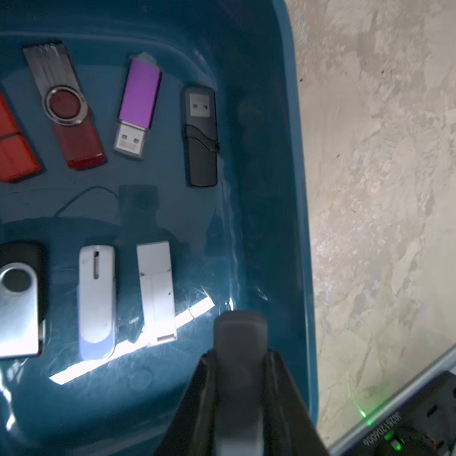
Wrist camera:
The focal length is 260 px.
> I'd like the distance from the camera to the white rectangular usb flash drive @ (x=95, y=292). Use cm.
13.3 cm
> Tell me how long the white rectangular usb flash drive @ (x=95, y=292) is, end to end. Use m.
0.057 m
